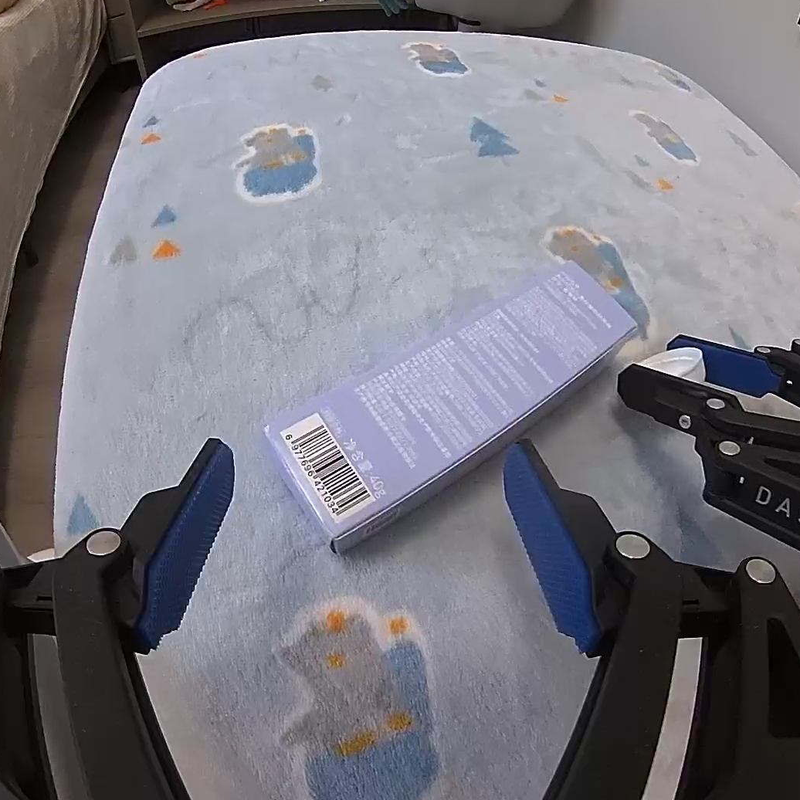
### I'm wondering whether the lilac carton is less wide than 3.4 inches. True or false?
True

### What's the z-distance of the lilac carton from the camera?
Approx. 6.1 inches

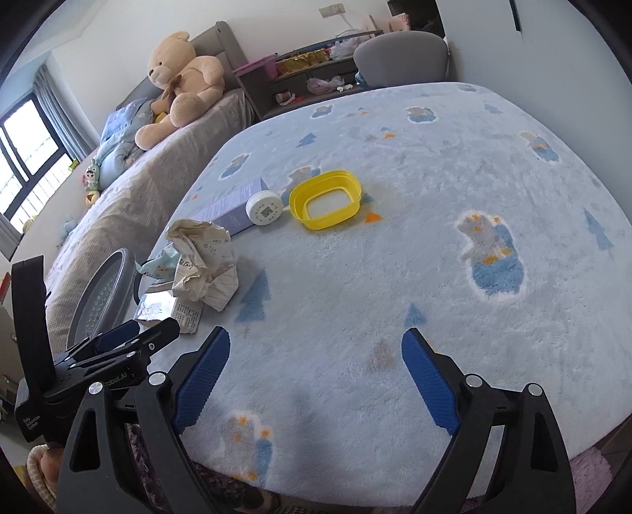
### I'm wondering whether the white round lid is less wide than 3 inches. True or false?
True

### What's the z-distance of the teddy bear from the camera?
Approx. 43.6 inches

